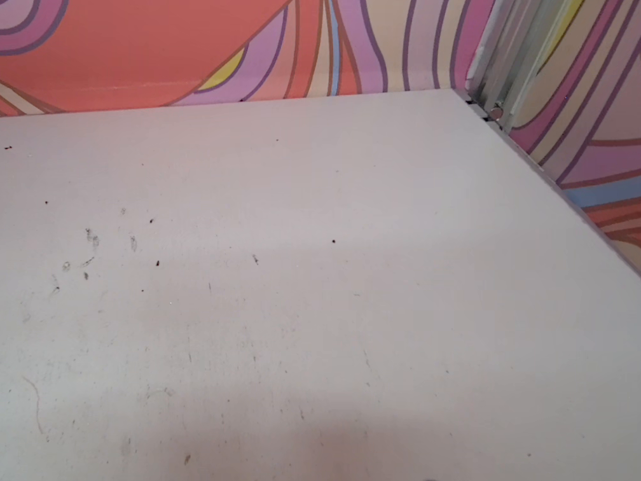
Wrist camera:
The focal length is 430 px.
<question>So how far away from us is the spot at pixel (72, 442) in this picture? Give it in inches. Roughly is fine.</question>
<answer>6 inches</answer>
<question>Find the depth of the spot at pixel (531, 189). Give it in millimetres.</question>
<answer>332 millimetres</answer>
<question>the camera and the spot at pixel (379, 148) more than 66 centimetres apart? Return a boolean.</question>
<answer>False</answer>
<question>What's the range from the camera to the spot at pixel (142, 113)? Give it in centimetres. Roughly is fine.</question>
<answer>34 centimetres</answer>
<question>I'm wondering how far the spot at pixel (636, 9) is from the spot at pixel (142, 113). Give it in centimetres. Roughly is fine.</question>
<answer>34 centimetres</answer>
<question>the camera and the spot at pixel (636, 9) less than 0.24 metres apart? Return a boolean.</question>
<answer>False</answer>
